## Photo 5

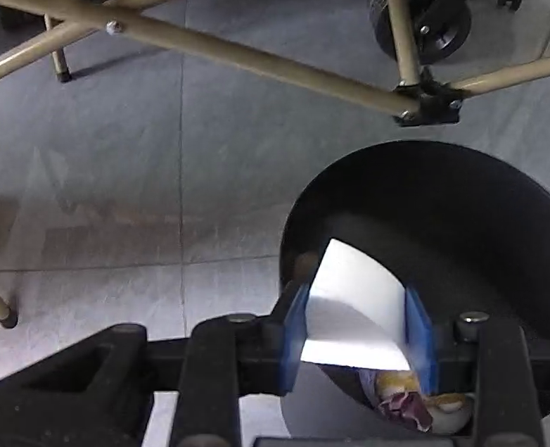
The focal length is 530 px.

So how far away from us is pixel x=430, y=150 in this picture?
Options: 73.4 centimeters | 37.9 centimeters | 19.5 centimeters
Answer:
37.9 centimeters
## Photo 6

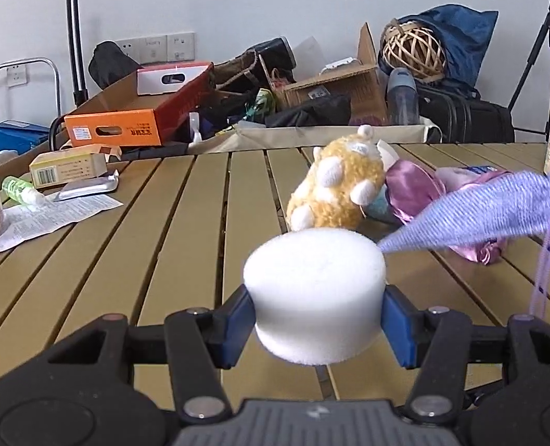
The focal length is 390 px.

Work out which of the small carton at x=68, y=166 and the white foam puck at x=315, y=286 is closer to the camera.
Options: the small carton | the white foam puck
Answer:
the white foam puck
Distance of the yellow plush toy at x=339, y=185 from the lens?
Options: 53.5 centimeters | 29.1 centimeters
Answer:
29.1 centimeters
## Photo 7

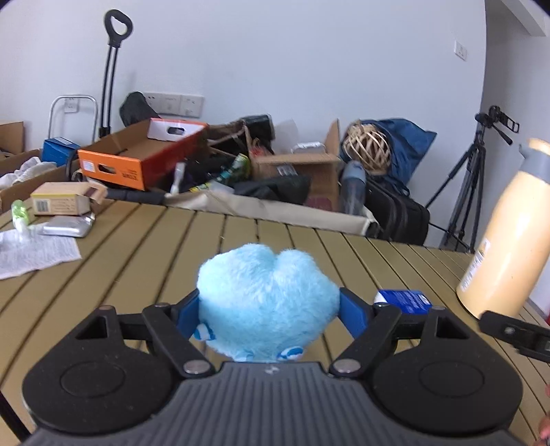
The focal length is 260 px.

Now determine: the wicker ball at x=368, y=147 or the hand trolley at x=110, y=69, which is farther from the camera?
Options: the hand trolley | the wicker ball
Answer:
the wicker ball
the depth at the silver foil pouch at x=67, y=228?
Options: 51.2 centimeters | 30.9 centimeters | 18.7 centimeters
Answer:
30.9 centimeters
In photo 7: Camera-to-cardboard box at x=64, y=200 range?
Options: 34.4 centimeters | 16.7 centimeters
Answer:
34.4 centimeters
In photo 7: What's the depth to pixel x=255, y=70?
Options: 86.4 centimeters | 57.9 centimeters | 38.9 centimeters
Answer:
86.4 centimeters
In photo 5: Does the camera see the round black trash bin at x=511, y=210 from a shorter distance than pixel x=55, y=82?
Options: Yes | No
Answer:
Yes
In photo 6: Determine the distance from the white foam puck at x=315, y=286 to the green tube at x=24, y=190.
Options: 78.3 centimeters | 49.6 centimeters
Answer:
49.6 centimeters
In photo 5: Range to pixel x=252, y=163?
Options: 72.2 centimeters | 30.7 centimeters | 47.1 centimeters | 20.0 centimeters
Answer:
72.2 centimeters
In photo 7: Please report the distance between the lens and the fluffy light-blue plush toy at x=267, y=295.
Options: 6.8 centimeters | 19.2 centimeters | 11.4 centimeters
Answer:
11.4 centimeters
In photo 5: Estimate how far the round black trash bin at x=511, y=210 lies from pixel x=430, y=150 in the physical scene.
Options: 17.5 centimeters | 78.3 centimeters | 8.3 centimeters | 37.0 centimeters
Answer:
8.3 centimeters
